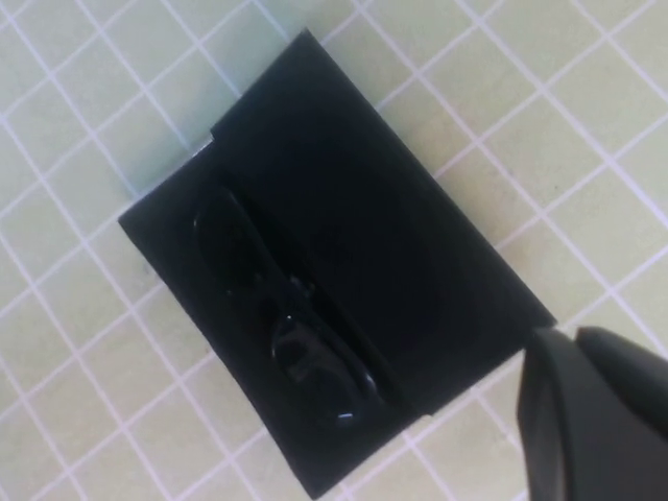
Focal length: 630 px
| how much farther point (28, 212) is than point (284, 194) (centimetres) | 6.3 |
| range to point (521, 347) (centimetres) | 26.7 |
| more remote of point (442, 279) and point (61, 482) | point (61, 482) |
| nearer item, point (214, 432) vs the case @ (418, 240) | case @ (418, 240) |
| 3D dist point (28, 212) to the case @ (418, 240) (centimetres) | 22.7 |
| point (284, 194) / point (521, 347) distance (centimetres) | 12.7 |
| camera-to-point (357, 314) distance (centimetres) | 28.7 |
